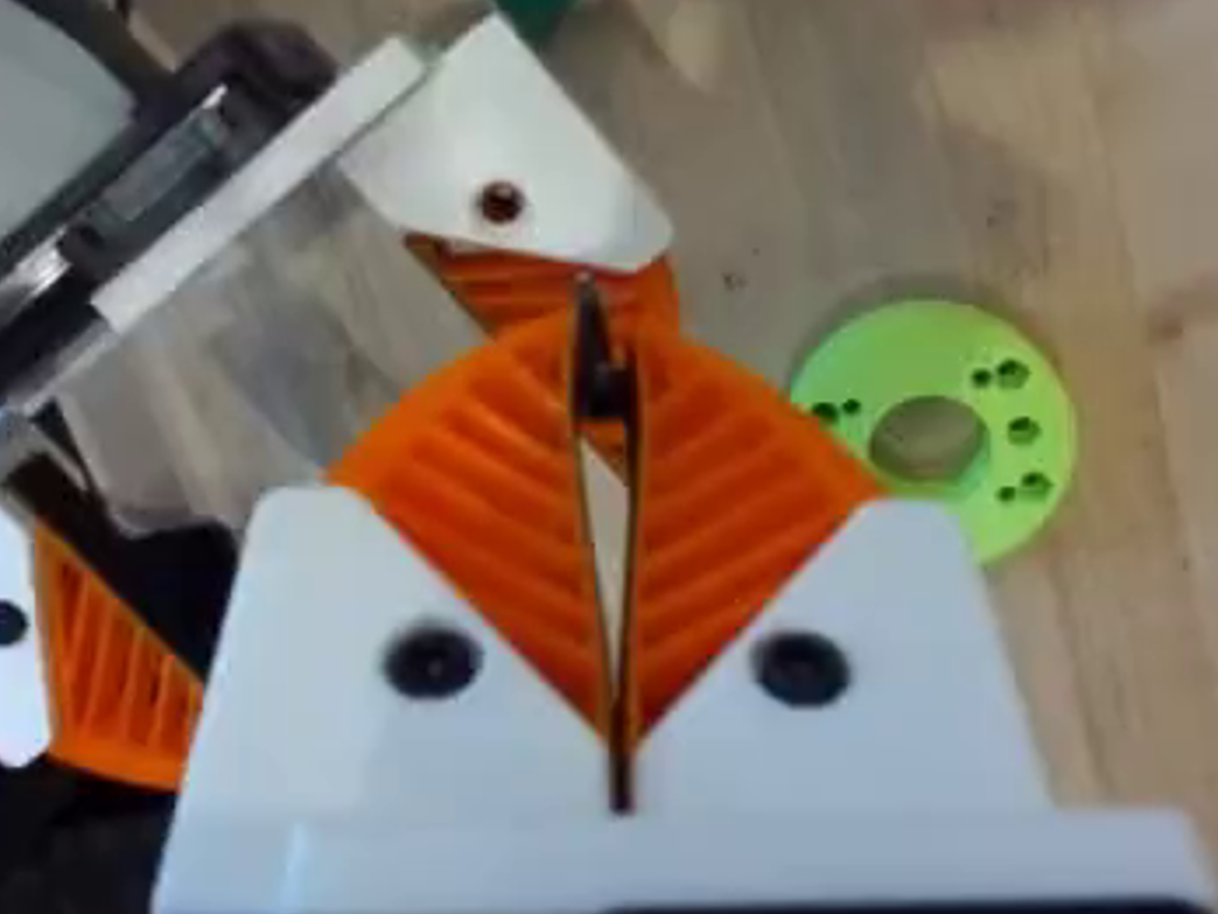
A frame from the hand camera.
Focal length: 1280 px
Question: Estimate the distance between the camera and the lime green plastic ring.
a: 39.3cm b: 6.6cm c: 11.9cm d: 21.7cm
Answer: a

